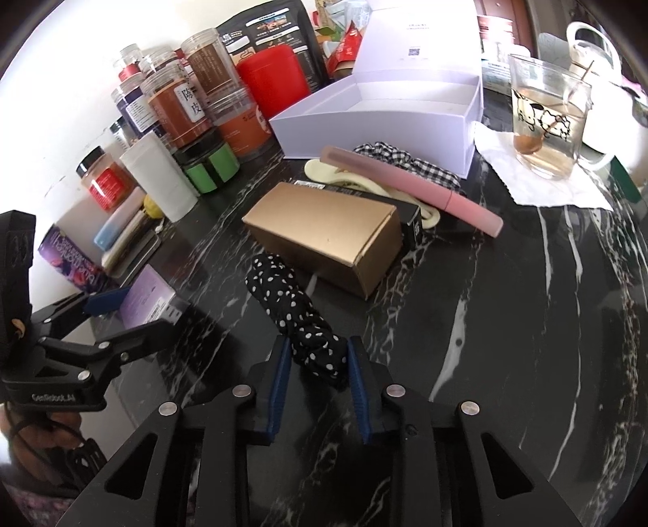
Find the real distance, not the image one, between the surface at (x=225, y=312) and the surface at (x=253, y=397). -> 0.113 m
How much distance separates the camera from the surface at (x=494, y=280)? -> 0.121 m
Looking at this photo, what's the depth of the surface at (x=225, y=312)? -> 0.175 m
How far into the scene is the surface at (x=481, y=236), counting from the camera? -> 0.141 m
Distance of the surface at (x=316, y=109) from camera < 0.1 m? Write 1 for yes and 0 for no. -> 0
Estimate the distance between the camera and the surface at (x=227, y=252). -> 0.218 m
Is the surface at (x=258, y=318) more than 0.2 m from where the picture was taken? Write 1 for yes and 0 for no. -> 0
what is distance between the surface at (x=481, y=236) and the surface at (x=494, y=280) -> 0.036 m
